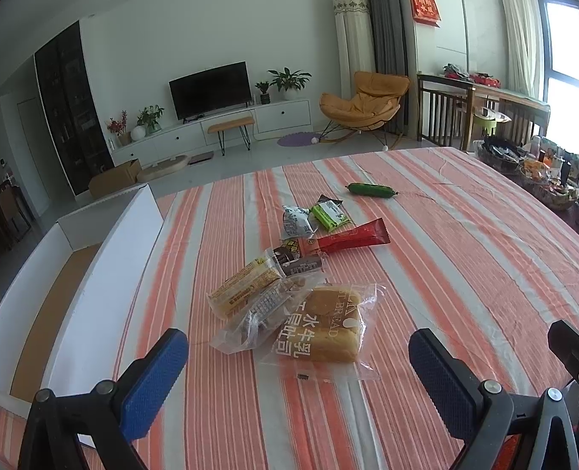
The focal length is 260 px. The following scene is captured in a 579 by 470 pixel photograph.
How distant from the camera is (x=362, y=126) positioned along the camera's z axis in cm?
187.0

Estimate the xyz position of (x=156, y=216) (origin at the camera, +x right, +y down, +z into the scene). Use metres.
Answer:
(-0.287, -0.044, 0.514)

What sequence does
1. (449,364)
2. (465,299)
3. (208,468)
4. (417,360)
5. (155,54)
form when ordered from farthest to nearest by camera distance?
(155,54), (465,299), (208,468), (417,360), (449,364)

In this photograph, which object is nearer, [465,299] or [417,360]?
[417,360]

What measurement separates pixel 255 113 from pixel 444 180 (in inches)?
97.26

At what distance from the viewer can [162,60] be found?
2.172 m

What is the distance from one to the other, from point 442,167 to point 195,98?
2736 mm

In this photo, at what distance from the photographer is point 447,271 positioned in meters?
0.319

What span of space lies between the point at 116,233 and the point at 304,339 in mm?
332

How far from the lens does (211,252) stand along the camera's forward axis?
429 millimetres

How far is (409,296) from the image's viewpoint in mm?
298

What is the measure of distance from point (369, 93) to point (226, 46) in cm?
160.3

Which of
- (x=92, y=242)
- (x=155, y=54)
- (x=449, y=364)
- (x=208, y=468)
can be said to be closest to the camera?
(x=449, y=364)

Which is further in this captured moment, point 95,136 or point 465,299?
point 95,136

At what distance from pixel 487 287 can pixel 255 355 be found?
1.051ft

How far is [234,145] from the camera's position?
271.8 centimetres

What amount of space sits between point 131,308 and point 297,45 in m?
3.021

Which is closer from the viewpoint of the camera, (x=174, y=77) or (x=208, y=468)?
(x=208, y=468)

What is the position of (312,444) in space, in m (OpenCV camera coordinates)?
(0.019, 0.187, 0.177)

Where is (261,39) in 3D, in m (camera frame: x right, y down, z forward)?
(-0.315, -2.153, 2.265)

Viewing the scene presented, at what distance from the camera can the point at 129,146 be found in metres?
2.490

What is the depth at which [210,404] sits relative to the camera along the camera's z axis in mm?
220

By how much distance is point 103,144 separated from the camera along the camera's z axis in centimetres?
242.1
